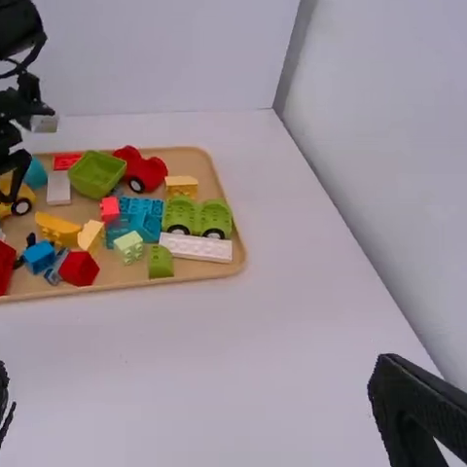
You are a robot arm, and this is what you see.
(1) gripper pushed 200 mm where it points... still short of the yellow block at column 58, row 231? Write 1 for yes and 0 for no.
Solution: 1
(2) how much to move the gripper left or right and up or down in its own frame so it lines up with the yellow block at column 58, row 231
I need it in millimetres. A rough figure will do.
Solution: 162 mm left, then 124 mm down
